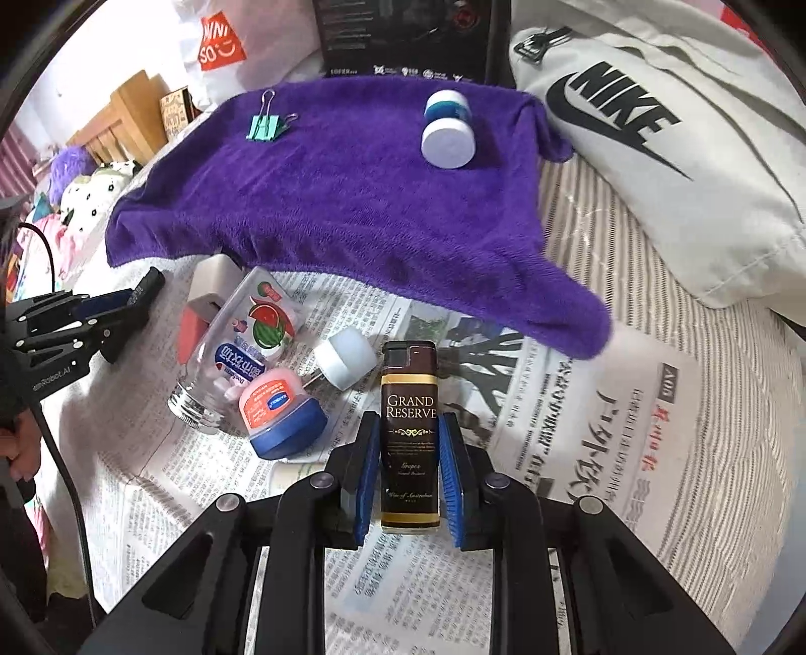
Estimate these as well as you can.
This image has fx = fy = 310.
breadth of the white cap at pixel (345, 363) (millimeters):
24
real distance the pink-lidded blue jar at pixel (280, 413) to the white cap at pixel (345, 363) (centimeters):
4
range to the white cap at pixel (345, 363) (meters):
0.13
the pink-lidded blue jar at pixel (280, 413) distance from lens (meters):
0.12
